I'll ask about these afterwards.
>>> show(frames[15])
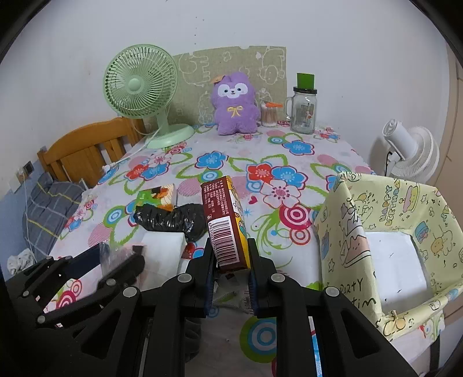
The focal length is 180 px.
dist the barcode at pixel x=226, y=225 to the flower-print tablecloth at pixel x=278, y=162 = 29.8 centimeters
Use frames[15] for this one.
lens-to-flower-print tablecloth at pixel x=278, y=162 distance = 36.7 centimeters
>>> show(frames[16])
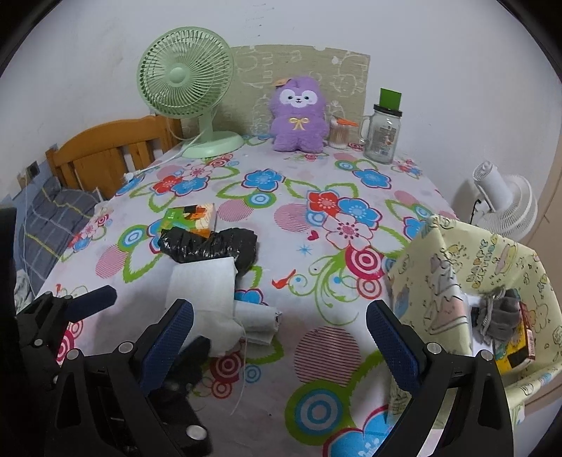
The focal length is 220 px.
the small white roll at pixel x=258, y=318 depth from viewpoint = 16.9 centimeters
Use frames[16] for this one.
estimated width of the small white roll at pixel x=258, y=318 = 3.7 centimeters
